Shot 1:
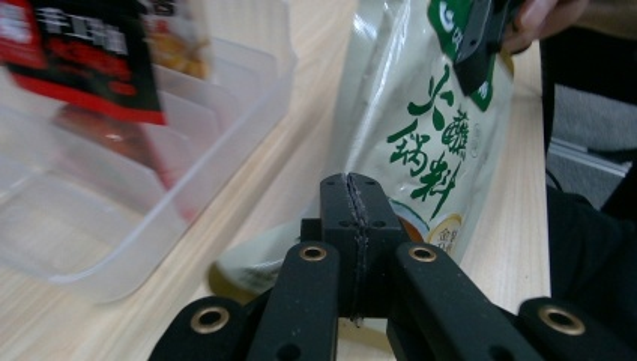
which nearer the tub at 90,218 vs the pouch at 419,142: the pouch
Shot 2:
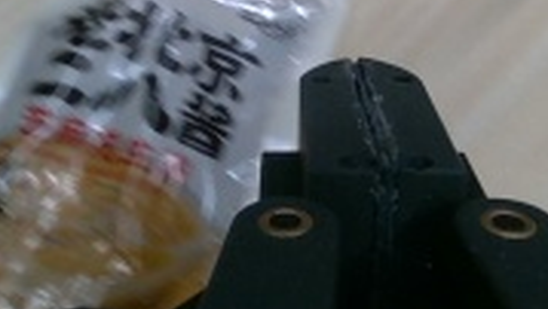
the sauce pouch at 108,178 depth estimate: 0.170 m
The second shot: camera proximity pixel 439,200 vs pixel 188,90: pixel 439,200
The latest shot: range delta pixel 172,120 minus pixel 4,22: -0.028 m
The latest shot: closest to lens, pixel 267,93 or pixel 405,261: pixel 405,261
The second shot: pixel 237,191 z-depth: 0.178 m
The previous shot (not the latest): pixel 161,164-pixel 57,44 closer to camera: pixel 57,44
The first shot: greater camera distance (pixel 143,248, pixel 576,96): pixel 576,96
